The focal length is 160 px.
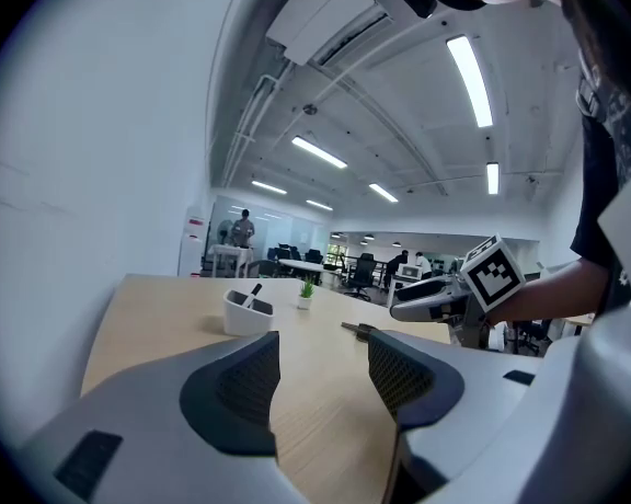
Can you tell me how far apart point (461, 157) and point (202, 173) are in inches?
203.89

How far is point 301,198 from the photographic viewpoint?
18.103ft

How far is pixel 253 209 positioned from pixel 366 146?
3.79 metres

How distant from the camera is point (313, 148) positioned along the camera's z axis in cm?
275.2

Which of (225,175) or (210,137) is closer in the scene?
(210,137)

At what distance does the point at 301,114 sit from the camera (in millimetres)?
2019

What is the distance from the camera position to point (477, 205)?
3511 mm

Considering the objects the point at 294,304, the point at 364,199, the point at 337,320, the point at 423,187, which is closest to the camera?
the point at 337,320

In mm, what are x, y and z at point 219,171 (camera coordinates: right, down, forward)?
(-3050, -2516, 4562)

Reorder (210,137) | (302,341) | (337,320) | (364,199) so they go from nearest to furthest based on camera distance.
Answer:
(302,341) → (337,320) → (210,137) → (364,199)

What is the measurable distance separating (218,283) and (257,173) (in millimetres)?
5477

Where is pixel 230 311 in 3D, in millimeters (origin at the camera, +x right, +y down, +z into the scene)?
(-193, 136, 347)

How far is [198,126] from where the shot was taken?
123.0 cm

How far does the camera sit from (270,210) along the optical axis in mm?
5241

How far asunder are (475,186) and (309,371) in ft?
18.59

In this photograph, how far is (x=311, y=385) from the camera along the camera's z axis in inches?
9.64

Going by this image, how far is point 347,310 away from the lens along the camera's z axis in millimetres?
687

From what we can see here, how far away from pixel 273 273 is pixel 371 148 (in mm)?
3549

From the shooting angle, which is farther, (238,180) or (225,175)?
(238,180)

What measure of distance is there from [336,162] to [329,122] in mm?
905

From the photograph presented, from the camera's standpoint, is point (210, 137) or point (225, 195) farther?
point (225, 195)

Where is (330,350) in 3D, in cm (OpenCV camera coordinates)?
(3.3, 23.8, 36.7)

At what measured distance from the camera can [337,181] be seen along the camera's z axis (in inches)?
212.53
